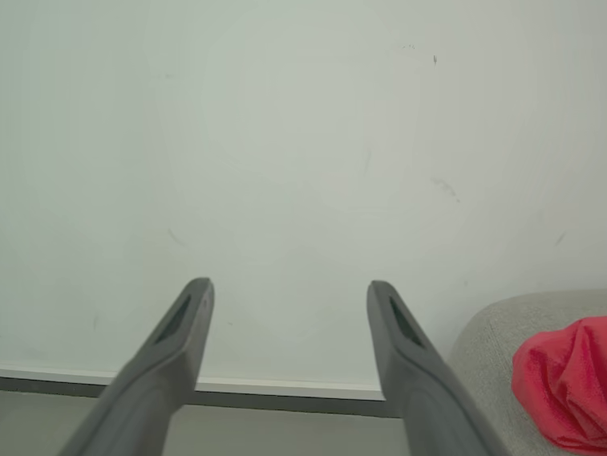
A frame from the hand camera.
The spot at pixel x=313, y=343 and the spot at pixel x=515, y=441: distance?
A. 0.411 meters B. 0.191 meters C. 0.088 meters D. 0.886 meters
A
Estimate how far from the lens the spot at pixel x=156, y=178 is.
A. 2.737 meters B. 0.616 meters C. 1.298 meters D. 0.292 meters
B
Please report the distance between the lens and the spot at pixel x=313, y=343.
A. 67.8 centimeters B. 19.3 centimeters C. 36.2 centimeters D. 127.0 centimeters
A
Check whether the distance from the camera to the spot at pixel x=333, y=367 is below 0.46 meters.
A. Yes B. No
B
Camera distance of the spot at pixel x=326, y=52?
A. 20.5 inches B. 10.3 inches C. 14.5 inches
A
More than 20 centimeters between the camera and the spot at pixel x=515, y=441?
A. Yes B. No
A
